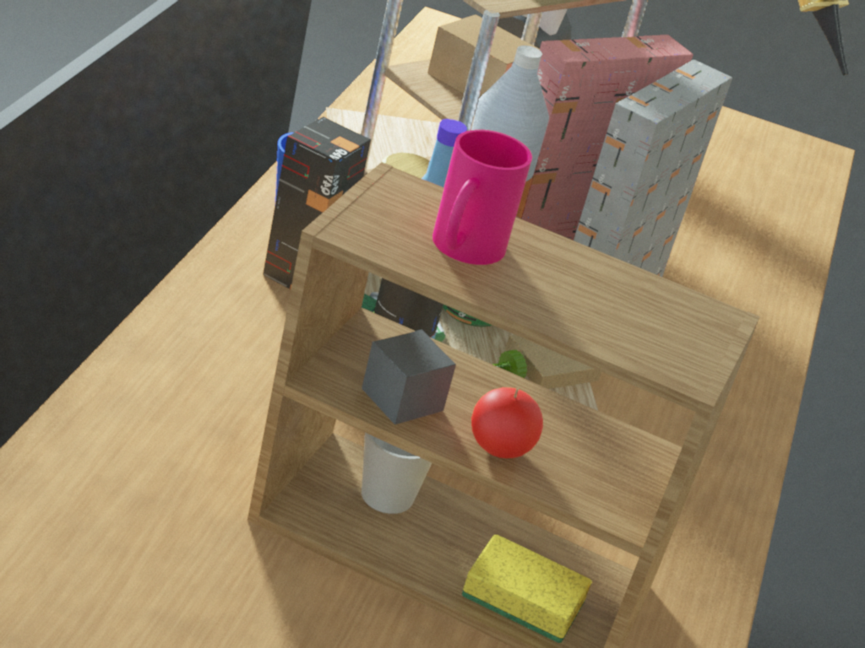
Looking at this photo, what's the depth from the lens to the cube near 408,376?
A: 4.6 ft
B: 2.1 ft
A
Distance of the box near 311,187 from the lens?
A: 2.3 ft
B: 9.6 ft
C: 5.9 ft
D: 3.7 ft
C
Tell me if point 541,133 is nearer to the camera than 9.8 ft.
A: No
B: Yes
B
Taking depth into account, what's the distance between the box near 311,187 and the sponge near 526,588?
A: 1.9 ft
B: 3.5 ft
A
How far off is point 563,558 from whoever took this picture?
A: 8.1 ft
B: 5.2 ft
B
